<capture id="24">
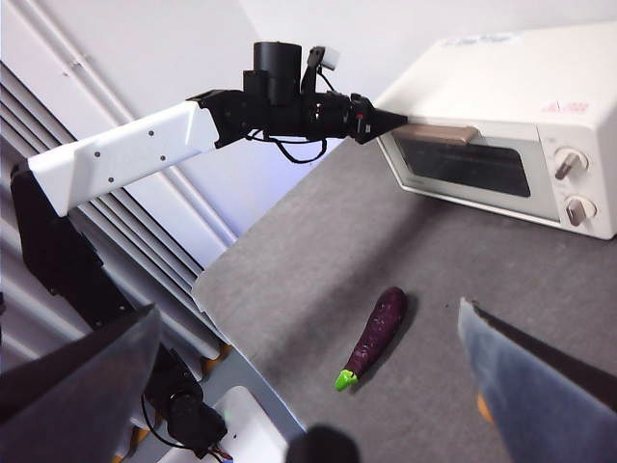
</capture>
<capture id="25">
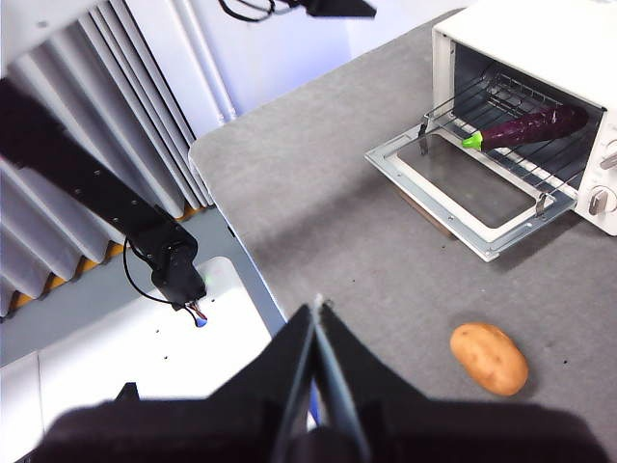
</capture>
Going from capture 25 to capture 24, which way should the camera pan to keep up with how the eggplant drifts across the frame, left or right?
left
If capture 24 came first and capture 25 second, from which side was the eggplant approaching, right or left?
left
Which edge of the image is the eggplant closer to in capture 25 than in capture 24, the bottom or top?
top
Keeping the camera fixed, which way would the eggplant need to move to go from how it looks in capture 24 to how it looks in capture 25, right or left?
right
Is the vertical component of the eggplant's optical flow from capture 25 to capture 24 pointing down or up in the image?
down
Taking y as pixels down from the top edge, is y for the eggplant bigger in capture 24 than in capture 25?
yes
